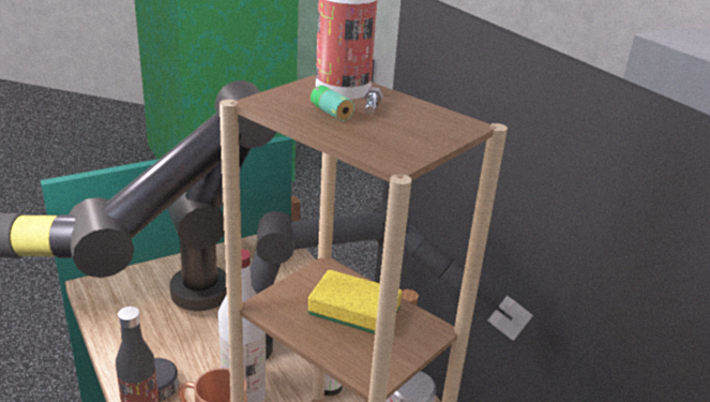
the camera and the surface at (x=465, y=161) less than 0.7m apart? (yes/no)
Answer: no
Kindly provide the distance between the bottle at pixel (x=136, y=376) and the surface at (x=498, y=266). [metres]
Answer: 0.78
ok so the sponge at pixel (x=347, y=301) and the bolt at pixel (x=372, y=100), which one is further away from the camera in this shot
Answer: sponge
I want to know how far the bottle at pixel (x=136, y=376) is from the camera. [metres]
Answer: 1.10
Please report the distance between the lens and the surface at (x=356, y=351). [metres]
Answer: 0.91
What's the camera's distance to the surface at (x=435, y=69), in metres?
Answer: 1.56
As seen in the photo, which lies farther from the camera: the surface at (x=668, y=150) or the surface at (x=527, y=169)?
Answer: surface at (x=527, y=169)
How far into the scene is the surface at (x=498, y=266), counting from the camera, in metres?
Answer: 1.51
